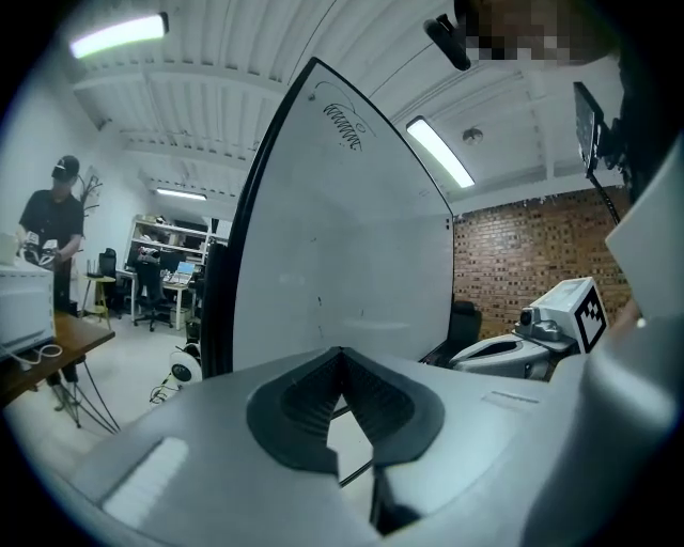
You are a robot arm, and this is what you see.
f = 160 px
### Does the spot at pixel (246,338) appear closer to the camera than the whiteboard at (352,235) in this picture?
yes

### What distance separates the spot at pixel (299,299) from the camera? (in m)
That's 0.246 metres.

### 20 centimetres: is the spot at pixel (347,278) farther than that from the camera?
yes

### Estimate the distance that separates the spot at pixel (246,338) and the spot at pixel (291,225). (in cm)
Looks like 17.4 centimetres.

